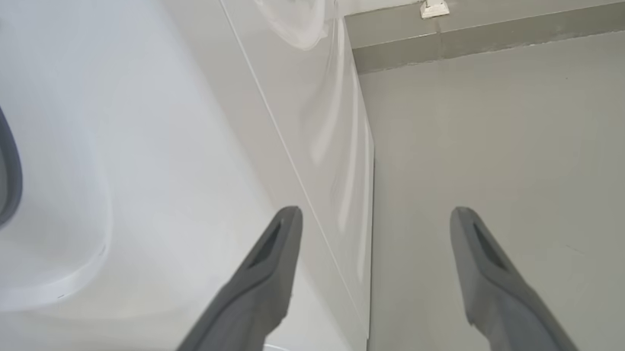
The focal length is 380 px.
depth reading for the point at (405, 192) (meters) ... 0.600
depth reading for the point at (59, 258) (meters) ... 0.320
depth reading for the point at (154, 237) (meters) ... 0.250
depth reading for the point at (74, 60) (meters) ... 0.168
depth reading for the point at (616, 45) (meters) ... 0.727
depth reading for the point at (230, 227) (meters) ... 0.233
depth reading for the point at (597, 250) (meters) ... 0.426
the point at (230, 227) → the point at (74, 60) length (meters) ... 0.116
